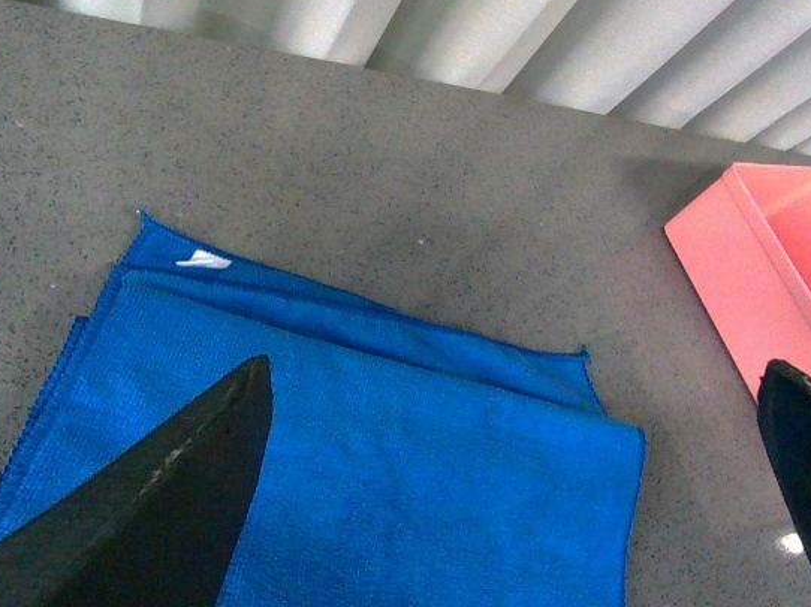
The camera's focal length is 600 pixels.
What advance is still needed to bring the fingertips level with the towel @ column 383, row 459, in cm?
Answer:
Roughly 16.2 centimeters
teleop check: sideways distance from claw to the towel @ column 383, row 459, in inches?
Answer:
Left: 2.0 inches
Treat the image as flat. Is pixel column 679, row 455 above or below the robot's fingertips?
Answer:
Below
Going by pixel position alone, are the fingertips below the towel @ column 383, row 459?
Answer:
No
